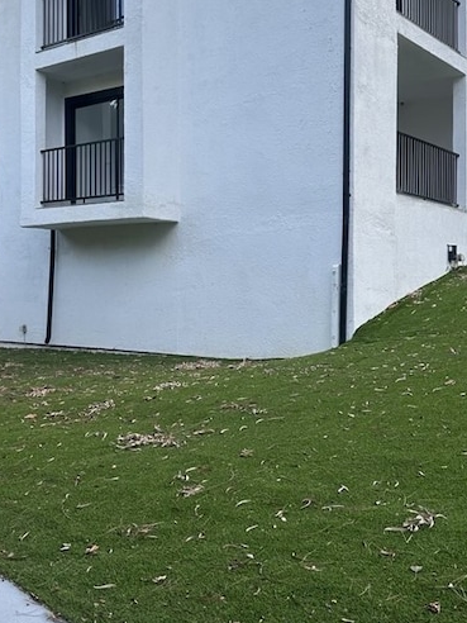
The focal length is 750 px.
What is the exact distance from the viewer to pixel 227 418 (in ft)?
20.5

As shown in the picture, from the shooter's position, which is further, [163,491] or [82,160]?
[82,160]

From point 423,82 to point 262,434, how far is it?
34.1 ft

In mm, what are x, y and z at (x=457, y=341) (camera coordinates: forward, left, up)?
(8529, -2457, -318)

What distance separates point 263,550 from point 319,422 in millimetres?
2192

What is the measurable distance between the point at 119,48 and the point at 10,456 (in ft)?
28.3

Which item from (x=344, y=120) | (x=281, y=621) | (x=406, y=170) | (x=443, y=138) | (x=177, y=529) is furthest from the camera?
(x=443, y=138)

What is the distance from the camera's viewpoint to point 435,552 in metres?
3.58

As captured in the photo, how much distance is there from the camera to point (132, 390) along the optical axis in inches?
318

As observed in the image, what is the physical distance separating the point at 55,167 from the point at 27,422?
7687mm

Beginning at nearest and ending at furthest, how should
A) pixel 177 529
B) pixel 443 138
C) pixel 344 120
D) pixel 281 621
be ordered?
1. pixel 281 621
2. pixel 177 529
3. pixel 344 120
4. pixel 443 138

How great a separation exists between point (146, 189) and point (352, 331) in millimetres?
3949

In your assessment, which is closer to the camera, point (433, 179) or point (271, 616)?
point (271, 616)

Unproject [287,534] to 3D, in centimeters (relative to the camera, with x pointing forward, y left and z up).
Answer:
(390, -27, -112)

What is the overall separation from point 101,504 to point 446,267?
957cm

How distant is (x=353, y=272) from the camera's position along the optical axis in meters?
10.4

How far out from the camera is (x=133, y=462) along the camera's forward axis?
5229mm

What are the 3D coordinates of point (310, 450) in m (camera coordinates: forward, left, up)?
(5.19, -0.51, -0.93)

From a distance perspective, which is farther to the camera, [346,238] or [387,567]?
[346,238]

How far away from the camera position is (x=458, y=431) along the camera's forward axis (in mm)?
5257

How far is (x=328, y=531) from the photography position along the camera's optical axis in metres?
3.90

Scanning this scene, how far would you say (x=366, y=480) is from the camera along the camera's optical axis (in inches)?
179

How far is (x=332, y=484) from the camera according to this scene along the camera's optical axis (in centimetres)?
454
